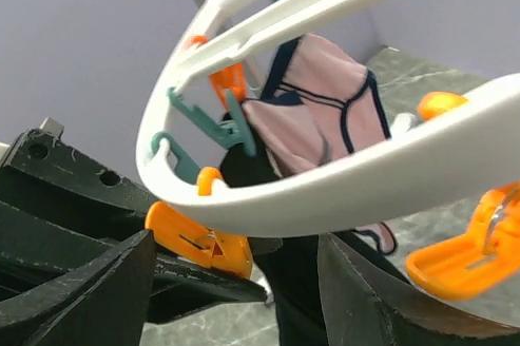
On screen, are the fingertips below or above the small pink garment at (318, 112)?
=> below
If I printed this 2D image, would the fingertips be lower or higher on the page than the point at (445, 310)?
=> higher
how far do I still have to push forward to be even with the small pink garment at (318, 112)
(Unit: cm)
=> 11.1 centimetres
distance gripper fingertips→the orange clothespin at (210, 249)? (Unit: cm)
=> 2.4 centimetres
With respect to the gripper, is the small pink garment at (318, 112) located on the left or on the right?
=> right
